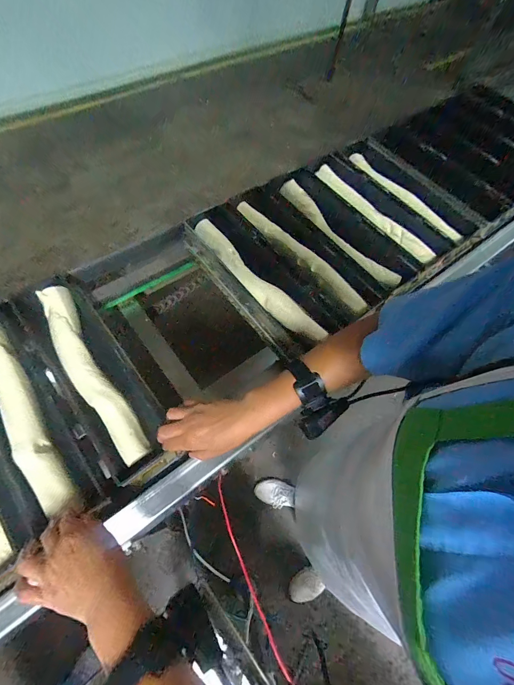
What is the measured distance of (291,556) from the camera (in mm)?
1112

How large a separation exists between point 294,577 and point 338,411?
1027 mm

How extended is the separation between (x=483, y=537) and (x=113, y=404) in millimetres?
459

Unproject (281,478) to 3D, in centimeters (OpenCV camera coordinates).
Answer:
(10.5, 57.7, 124.4)

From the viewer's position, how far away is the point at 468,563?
0.178 m

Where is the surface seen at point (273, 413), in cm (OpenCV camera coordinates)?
(2.2, 9.1, 37.7)

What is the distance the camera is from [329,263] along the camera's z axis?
627 millimetres

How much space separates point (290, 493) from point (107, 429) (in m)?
0.936

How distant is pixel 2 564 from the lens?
1.174ft

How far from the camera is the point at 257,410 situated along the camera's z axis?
14.77 inches

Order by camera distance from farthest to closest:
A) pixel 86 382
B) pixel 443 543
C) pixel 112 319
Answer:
1. pixel 112 319
2. pixel 86 382
3. pixel 443 543

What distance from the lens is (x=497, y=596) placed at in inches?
6.25

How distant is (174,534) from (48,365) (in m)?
1.009

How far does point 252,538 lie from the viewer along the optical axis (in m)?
1.138

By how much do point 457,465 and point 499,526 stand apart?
4.0 cm

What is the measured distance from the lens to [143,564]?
1074 mm

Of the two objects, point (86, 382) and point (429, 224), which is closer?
point (86, 382)

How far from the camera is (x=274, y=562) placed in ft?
3.628

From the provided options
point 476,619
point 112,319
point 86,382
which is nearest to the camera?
point 476,619

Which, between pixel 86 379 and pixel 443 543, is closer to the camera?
pixel 443 543

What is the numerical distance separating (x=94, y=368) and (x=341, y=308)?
44.5 cm

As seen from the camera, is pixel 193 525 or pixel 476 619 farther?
pixel 193 525

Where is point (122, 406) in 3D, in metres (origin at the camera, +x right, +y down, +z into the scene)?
(-0.209, 0.100, 0.463)
